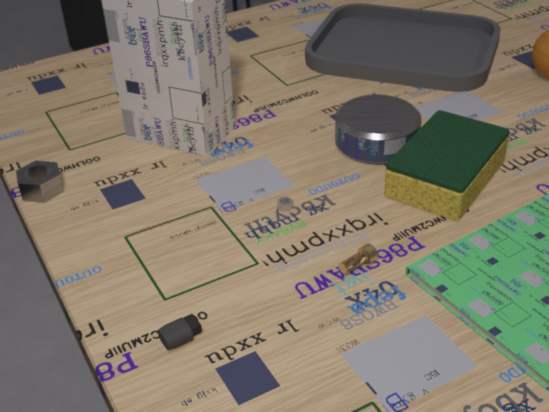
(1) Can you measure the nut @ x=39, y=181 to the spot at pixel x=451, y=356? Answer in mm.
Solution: roughly 401 millimetres
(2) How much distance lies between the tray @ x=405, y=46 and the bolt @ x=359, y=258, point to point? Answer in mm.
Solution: roughly 415 millimetres
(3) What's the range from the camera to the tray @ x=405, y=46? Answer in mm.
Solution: roughly 942 millimetres
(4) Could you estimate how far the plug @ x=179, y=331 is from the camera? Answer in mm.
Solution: roughly 555 millimetres
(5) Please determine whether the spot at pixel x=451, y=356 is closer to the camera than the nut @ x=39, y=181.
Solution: yes
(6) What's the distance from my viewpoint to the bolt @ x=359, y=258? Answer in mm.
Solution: roughly 616 millimetres
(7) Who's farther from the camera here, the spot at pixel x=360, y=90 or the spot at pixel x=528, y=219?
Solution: the spot at pixel x=360, y=90
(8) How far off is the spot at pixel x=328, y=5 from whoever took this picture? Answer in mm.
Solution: roughly 1062 millimetres
